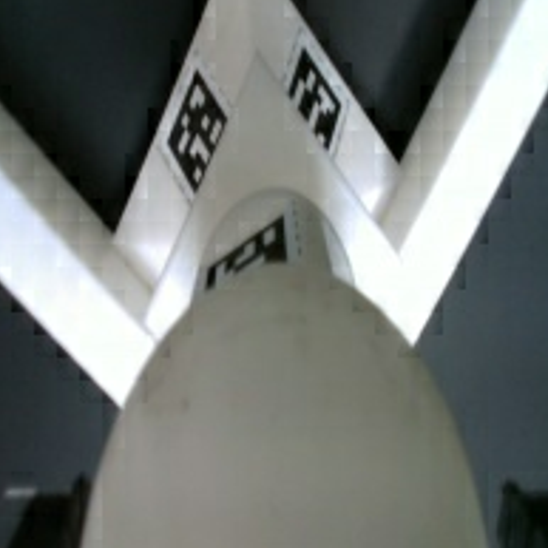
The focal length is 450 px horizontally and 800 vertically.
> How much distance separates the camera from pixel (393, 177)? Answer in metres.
Approximately 0.186 meters.
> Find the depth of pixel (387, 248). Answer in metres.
Maybe 0.136 meters.
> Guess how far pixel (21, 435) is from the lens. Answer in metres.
Maybe 0.199 meters.
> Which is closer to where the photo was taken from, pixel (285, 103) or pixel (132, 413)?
That would be pixel (132, 413).
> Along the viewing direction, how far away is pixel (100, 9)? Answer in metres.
About 0.170 meters from the camera.
